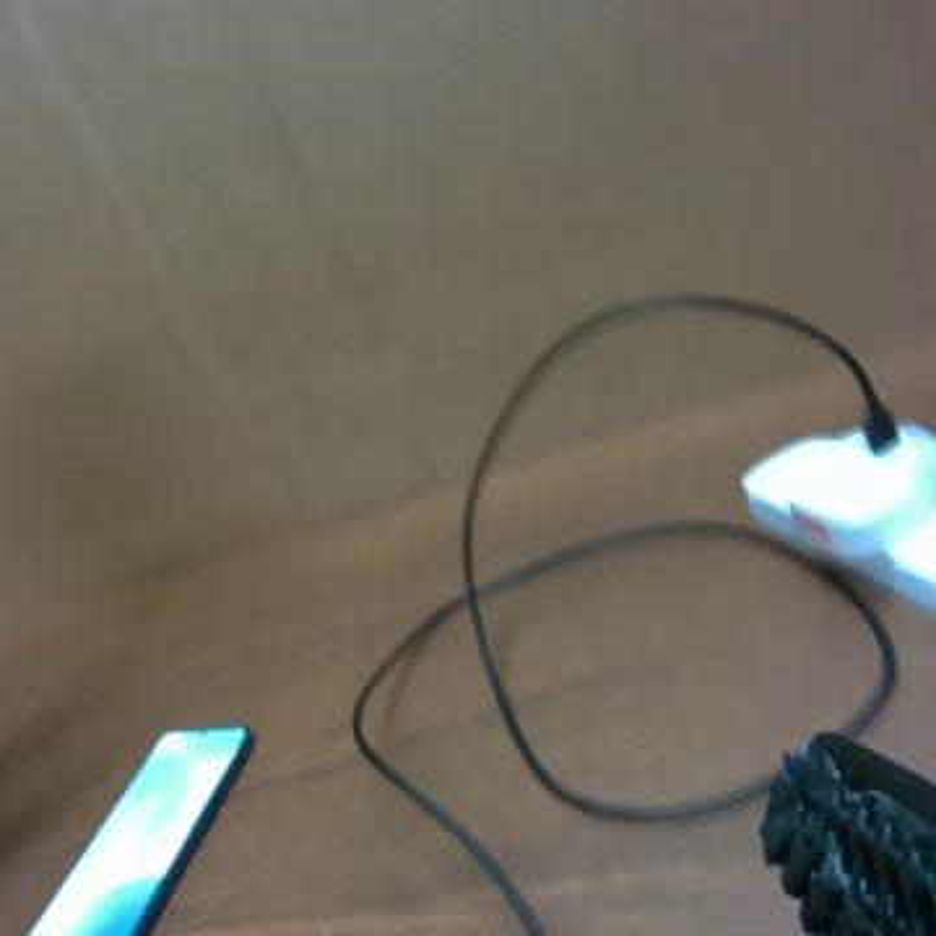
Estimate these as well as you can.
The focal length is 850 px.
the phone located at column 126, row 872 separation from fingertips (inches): 16.6
